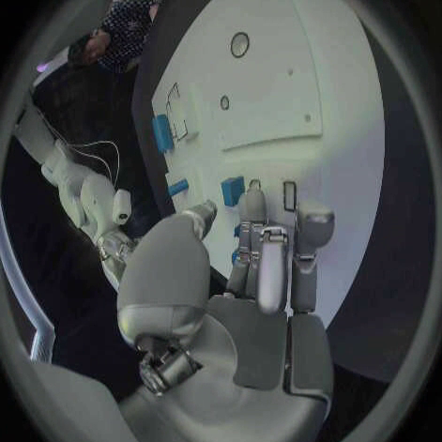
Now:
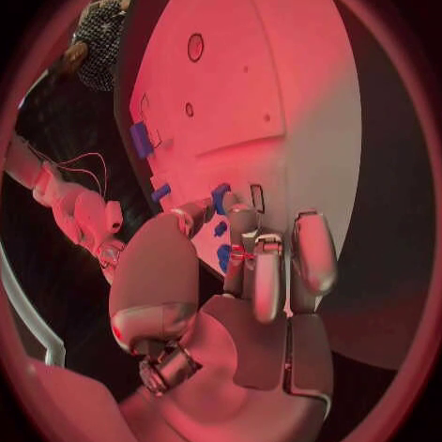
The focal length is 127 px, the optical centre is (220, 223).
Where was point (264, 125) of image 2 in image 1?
[304, 124]
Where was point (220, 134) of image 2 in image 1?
[257, 129]
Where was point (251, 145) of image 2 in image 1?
[288, 143]
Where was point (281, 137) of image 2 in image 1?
[318, 137]
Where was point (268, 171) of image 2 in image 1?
[303, 169]
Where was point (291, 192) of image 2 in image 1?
[322, 192]
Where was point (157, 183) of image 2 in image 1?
[172, 179]
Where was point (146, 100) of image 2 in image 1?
[177, 91]
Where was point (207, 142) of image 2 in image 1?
[242, 135]
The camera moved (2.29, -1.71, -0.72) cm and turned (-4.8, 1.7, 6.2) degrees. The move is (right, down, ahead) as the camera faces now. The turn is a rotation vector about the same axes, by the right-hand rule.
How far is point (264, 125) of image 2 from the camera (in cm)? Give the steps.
In image 1: (304, 124)
Lens distortion: too large to triangulate
Depth: about 7.5 cm
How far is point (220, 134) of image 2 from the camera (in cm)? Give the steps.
In image 1: (257, 129)
Lens distortion: too large to triangulate
Depth: about 10.3 cm
